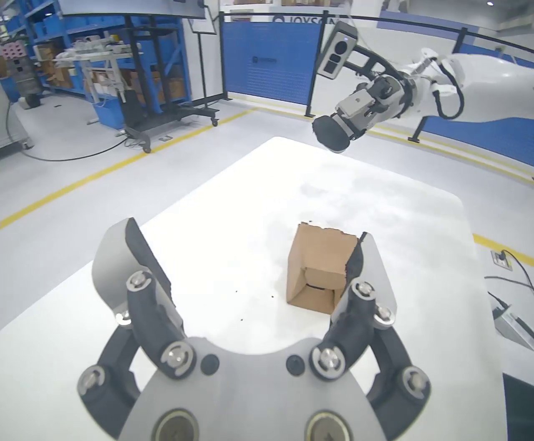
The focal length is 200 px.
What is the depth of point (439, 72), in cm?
26.6
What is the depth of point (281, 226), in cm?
39.5
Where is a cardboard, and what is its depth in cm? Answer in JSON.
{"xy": [319, 253], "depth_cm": 24.1}
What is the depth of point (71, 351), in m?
0.212
